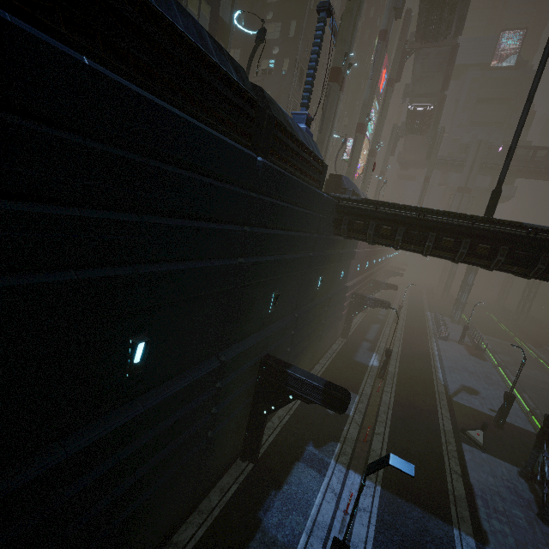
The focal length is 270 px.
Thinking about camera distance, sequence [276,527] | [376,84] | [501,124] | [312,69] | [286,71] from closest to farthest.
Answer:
1. [276,527]
2. [312,69]
3. [286,71]
4. [376,84]
5. [501,124]

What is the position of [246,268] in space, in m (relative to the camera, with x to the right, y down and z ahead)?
(-0.83, -0.17, 8.17)

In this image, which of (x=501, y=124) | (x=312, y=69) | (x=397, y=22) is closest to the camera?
(x=312, y=69)

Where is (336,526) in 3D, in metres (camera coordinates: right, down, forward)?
(2.29, 9.26, 10.09)

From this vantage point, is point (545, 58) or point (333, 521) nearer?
point (333, 521)

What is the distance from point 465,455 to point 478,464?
2.06ft

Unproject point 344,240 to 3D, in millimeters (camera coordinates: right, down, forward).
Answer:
(4608, -2233, 18094)

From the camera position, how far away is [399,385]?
21.0 metres

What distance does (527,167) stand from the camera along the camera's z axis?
46.4m

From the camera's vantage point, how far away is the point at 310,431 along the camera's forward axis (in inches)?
568

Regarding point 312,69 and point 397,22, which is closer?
point 312,69

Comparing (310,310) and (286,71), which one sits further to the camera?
(286,71)

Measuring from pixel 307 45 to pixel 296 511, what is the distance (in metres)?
34.6

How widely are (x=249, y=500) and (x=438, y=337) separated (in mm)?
31642

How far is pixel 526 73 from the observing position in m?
54.4

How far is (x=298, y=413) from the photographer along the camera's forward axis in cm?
1568

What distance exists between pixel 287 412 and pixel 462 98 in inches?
2948

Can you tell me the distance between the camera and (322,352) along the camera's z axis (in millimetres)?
22828

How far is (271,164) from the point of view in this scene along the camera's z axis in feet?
26.0

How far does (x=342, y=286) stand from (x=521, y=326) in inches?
1959

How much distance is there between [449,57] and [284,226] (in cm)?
4359

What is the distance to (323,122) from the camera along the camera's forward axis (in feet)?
70.5

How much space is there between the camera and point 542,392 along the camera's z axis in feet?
90.4
